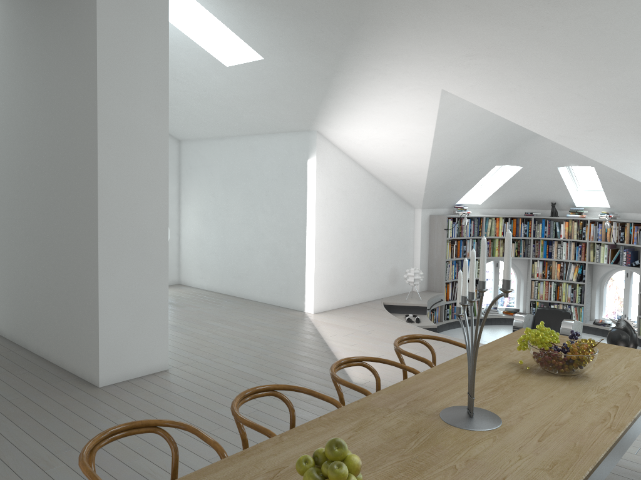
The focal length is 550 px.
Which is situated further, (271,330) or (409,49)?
(271,330)

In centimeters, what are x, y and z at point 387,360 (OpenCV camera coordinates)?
(43, 87, 353)

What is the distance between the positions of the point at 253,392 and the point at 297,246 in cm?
523

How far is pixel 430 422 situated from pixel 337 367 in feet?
3.55

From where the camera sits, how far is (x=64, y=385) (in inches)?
194

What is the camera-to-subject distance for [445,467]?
2000 millimetres

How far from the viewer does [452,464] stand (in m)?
2.02

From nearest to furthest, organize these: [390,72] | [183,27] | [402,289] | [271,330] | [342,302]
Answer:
[390,72] < [183,27] < [271,330] < [342,302] < [402,289]

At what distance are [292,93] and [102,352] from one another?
377 cm

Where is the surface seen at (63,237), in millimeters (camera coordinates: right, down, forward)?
(-2455, 132, 5302)

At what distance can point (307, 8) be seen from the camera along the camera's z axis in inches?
204

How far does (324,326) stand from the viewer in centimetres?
724

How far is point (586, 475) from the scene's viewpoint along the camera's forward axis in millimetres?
1970

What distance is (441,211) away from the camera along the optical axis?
10152mm

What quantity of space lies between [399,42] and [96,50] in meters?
2.72

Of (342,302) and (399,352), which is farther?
(342,302)

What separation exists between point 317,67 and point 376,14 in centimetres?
132

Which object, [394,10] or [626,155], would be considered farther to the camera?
[626,155]

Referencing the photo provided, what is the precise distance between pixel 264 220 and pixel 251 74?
8.36 ft

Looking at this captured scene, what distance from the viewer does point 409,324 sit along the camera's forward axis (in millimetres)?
7457

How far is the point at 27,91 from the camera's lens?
577 centimetres

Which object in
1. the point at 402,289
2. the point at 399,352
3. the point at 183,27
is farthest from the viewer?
the point at 402,289

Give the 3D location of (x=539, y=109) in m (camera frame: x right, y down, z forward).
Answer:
(2.24, -1.16, 5.65)
